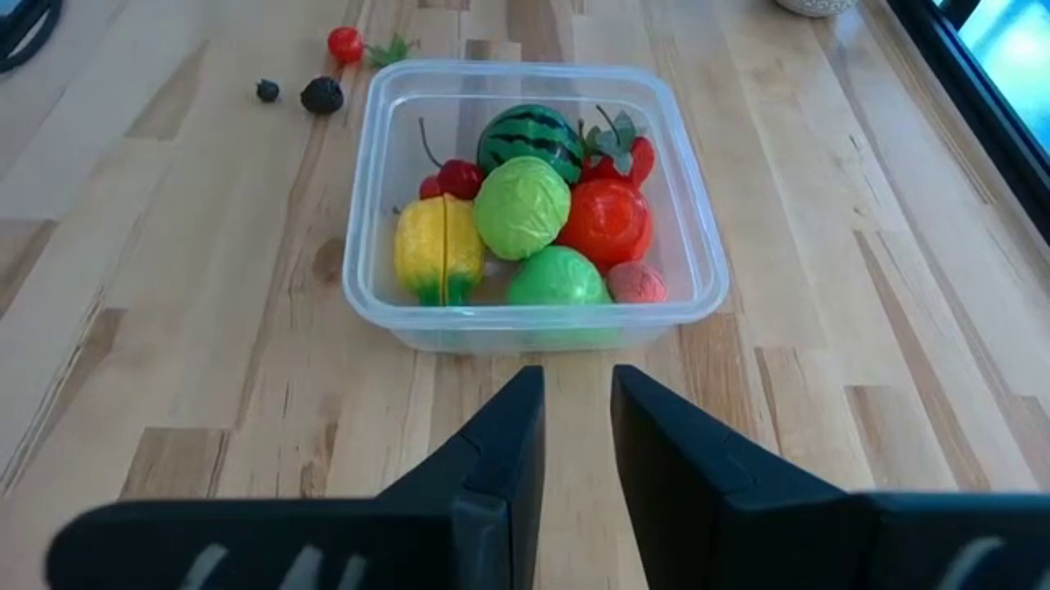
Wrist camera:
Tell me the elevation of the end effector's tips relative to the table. 15.9 centimeters
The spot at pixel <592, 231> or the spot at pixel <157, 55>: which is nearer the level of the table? the spot at pixel <157, 55>
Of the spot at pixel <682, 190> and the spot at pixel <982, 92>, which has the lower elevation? the spot at pixel <982, 92>
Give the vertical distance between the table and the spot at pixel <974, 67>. 1.8 centimeters
